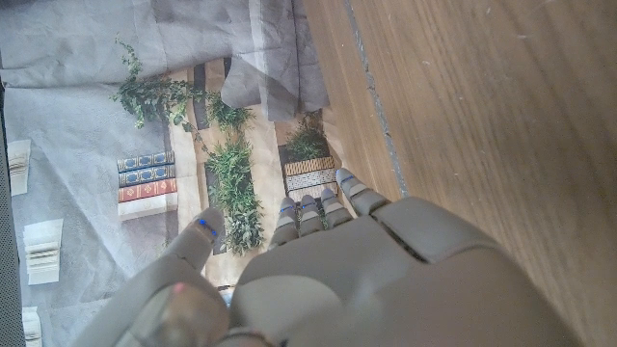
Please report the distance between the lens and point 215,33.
~0.586 metres.
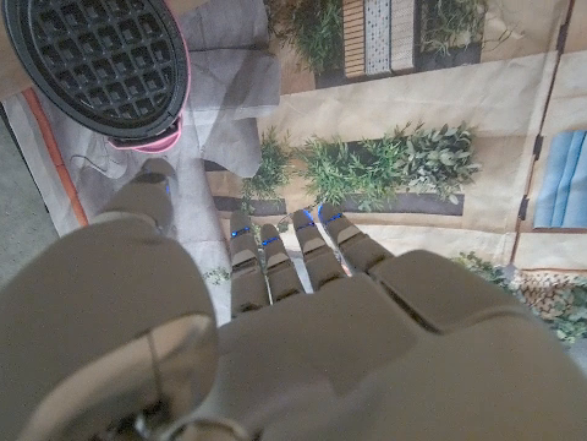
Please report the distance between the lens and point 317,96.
~0.417 metres.
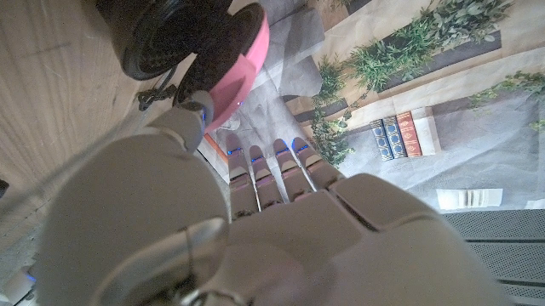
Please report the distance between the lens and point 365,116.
~0.535 metres.
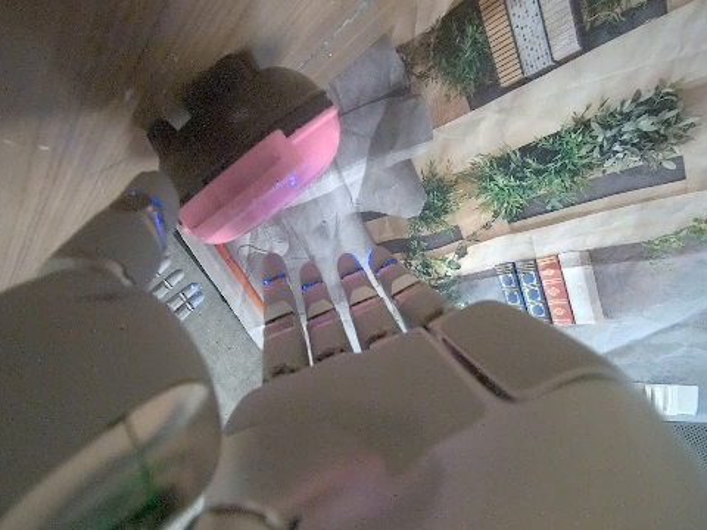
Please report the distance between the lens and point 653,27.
~0.412 metres.
